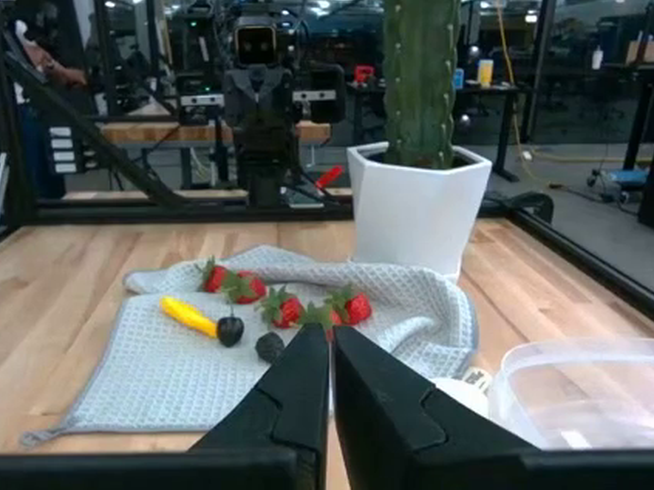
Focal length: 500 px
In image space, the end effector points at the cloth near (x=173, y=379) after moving down.
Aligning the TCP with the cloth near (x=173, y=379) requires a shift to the left.
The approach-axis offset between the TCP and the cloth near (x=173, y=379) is 23.5 cm.
